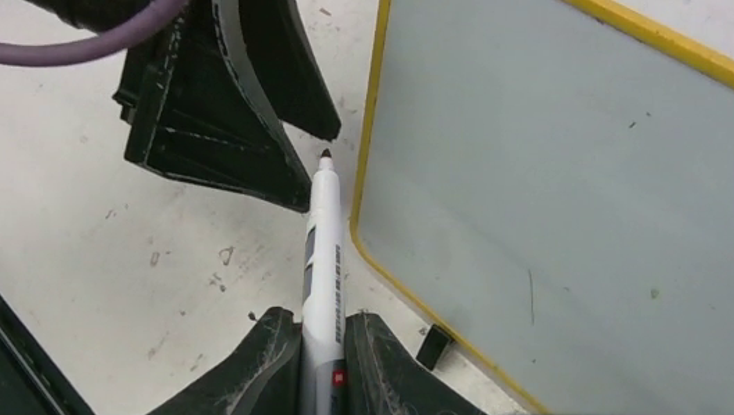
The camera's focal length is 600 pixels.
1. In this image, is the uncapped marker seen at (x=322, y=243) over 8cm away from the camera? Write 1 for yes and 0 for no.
1
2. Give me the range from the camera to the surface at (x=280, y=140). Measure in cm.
approximately 26.5cm
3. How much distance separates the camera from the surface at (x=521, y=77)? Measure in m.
approximately 0.242m
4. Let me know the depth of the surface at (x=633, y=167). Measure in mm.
approximately 225mm
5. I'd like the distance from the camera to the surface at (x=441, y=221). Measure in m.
approximately 0.316m
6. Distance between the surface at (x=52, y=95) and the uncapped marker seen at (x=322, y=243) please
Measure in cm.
approximately 49.2cm
